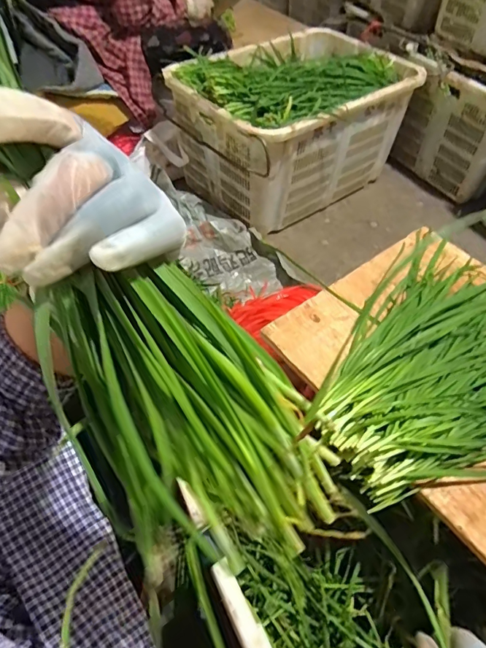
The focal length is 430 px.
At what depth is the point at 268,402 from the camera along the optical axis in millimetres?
247

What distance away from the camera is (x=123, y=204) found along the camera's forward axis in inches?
8.16

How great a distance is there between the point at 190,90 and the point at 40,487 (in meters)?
1.080

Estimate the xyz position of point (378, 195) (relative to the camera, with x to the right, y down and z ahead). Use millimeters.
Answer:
(456, -431, 1453)

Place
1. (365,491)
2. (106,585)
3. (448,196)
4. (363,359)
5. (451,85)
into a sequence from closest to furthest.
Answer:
(106,585), (365,491), (363,359), (451,85), (448,196)

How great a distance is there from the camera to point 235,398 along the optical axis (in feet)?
0.803

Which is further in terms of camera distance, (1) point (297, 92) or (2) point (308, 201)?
(2) point (308, 201)

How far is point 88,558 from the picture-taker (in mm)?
408

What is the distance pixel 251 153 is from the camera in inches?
42.18

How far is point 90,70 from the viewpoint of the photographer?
4.009 ft

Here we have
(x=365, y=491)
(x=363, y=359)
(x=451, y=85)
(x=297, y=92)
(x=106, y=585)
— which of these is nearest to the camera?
(x=106, y=585)

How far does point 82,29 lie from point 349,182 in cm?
88.6

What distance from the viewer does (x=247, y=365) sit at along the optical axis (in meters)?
0.245

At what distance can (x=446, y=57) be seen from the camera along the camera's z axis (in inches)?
50.39

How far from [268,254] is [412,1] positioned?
106.2 centimetres

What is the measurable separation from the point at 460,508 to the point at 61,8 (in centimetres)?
150.0

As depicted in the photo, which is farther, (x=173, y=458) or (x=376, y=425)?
(x=376, y=425)

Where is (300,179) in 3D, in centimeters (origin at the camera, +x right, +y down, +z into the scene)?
(15.9, -40.1, 120.1)

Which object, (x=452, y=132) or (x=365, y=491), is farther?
(x=452, y=132)

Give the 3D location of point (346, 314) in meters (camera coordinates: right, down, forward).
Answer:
(0.153, -0.015, 0.639)

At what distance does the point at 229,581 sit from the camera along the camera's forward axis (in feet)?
1.472

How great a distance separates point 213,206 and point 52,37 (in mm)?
639

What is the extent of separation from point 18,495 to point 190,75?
1.129 meters
